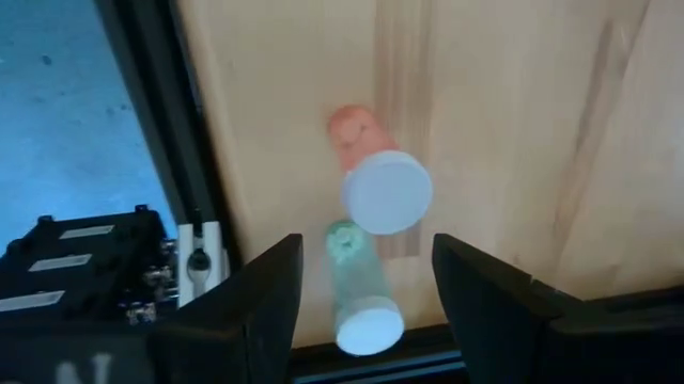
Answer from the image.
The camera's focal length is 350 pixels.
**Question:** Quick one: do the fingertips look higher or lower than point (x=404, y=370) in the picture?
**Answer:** The fingertips are higher in the picture.

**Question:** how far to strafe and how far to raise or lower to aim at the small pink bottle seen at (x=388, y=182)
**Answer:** 3 millimeters right and 23 millimeters up to line up with the small pink bottle seen at (x=388, y=182).

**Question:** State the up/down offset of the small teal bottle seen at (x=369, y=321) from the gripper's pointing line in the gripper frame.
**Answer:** Move 34 millimeters down.

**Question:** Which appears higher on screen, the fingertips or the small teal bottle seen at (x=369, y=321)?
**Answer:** The fingertips are higher in the picture.

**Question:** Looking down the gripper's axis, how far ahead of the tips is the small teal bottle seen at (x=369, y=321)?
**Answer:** Roughly 6 millimeters ahead of the tips.

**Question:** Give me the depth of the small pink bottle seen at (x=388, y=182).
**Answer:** I'd estimate 99 millimeters.

